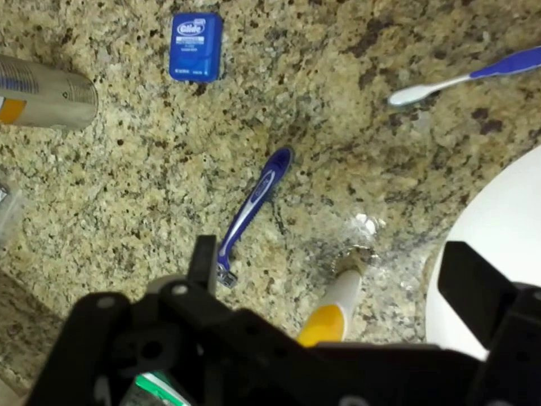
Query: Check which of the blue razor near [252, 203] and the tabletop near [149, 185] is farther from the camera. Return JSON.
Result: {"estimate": "tabletop"}
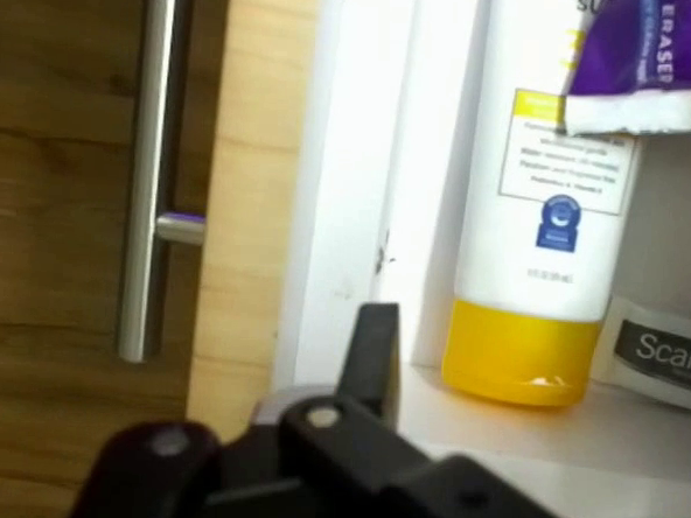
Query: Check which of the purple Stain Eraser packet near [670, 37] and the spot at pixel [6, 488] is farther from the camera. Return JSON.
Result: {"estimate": "spot at pixel [6, 488]"}
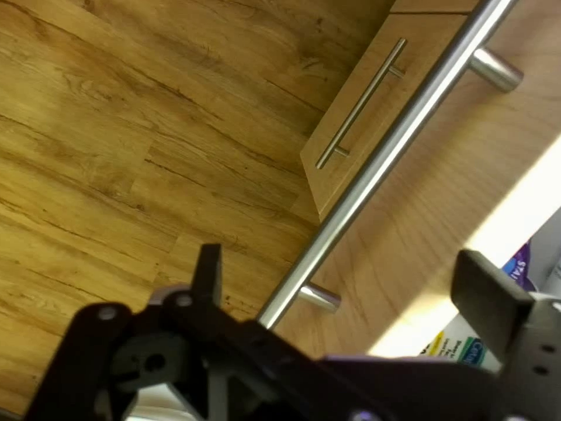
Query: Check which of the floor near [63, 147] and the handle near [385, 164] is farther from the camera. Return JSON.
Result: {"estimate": "floor"}
